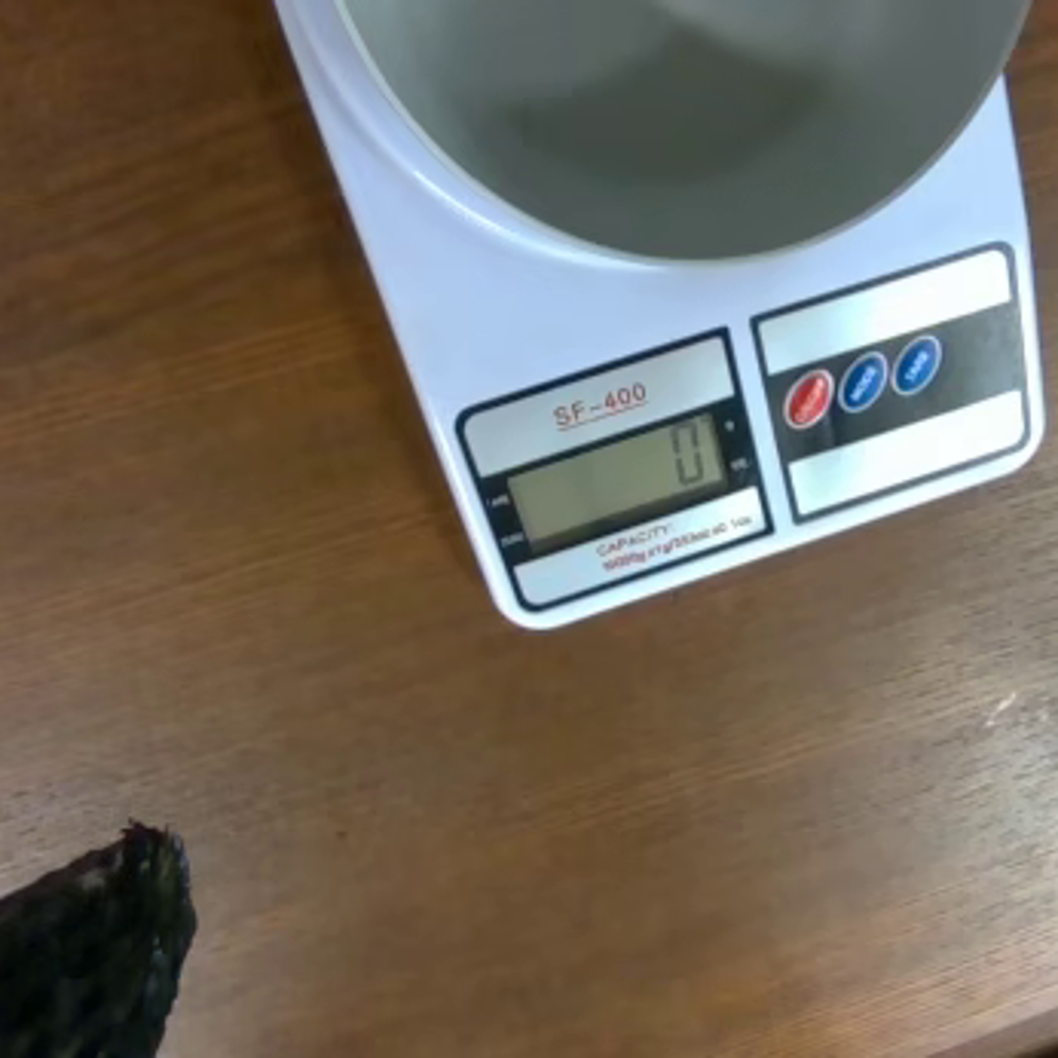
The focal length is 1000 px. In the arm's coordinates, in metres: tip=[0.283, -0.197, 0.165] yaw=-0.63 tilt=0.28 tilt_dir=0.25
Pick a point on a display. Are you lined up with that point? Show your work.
Display: at (597, 490)
Spot straight below the gripper: (553, 538)
Offset right in the picture ≈ 0.011 m
Offset up in the picture ≈ 0.013 m
Picture right, in the arm's axes = (cos(yaw), sin(yaw)) = (cos(-0.63), sin(-0.63)) = (0.808, -0.589)
Picture up, in the arm's axes = (-sin(yaw), cos(yaw)) = (0.589, 0.808)
Move = offset right * picture right + offset up * picture up = 0.011 * (0.808, -0.589) + 0.013 * (0.589, 0.808) = (0.017, 0.004) m
Target = tip + move = (0.283, -0.197) + (0.017, 0.004) = (0.300, -0.193) m
Distance to move = sqrt(0.017^2 + 0.004^2) = 0.017 m
Lined up (within 0.02 m)? 0.017 < 0.02, so yes
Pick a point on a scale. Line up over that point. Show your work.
Scale: at (686, 188)
Spot straight below the gripper: (553, 538)
Offset right in the picture ≈ 0.026 m
Offset up in the picture ≈ 0.080 m
Picture right, in the arm's axes = (cos(yaw), sin(yaw)) = (cos(-0.63), sin(-0.63)) = (0.808, -0.589)
Picture up, in the arm's axes = (-sin(yaw), cos(yaw)) = (0.589, 0.808)
Move = offset right * picture right + offset up * picture up = 0.026 * (0.808, -0.589) + 0.080 * (0.589, 0.808) = (0.068, 0.049) m
Target = tip + move = (0.283, -0.197) + (0.068, 0.049) = (0.351, -0.148) m
Distance to move = sqrt(0.068^2 + 0.049^2) = 0.084 m
Already lined up (within 0.02 m)? 0.084 >= 0.02, so no
